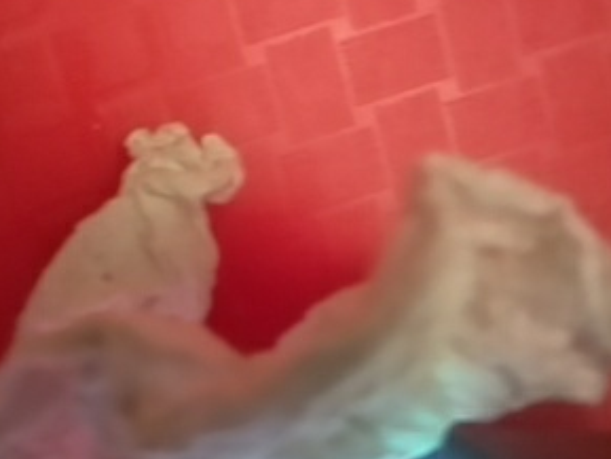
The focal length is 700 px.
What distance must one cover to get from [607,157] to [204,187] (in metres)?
0.041

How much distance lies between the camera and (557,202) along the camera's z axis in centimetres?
7.3

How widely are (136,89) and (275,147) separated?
0.046 ft

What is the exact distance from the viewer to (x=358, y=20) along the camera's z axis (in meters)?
0.066

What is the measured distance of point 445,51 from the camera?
6.9 centimetres

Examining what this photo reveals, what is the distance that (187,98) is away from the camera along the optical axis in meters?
0.064

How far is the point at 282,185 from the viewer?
6.7 cm

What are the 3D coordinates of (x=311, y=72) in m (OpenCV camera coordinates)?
(0.001, -0.015, 0.066)

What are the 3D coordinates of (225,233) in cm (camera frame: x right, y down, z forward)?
(-0.7, 0.0, 6.7)

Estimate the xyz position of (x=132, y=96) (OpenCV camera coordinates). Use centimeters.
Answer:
(-1.6, -1.2, 6.3)

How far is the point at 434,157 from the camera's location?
70mm

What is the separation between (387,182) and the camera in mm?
69

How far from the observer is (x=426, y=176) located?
7.0 cm

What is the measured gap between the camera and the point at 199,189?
0.065 meters
